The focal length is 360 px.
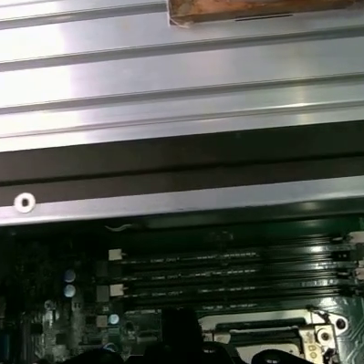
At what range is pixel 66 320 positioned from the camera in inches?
8.68

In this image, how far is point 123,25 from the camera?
290mm

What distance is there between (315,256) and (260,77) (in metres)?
0.138

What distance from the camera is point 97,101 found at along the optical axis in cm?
27.8

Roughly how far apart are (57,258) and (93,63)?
0.155 m

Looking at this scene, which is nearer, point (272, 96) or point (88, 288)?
point (88, 288)

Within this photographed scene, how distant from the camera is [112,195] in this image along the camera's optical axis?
8.6cm

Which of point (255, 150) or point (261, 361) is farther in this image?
point (261, 361)

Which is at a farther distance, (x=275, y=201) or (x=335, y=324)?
(x=335, y=324)

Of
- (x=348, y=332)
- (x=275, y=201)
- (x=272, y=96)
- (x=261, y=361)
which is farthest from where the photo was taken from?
(x=272, y=96)

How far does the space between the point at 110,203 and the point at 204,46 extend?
0.231 metres

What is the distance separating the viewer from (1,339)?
211mm

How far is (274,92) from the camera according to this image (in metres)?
0.277

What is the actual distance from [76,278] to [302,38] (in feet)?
0.801

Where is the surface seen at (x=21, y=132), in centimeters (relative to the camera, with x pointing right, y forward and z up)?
(-12.5, 27.3, 3.8)

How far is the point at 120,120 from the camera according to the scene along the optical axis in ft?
0.899

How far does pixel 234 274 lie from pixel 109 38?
8.13 inches

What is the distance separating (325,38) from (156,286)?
226 millimetres

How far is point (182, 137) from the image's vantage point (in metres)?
0.088

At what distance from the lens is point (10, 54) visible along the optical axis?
28.7 cm

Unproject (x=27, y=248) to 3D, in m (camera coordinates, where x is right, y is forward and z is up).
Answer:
(-0.102, 0.231, -0.044)

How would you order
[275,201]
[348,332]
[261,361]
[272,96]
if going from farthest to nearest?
[272,96], [348,332], [261,361], [275,201]

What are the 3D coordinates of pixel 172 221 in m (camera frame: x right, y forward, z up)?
(-0.006, 0.227, -0.025)
